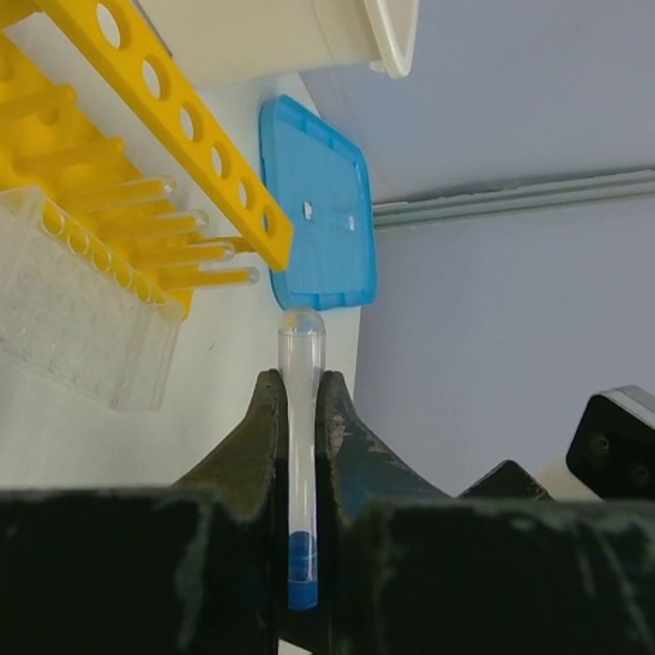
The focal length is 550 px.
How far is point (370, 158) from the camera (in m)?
0.872
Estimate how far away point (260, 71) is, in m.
0.431
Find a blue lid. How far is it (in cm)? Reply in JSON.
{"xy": [312, 167], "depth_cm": 68.3}
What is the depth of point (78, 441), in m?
0.328
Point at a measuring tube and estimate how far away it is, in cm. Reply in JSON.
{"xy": [302, 333], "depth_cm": 13.6}
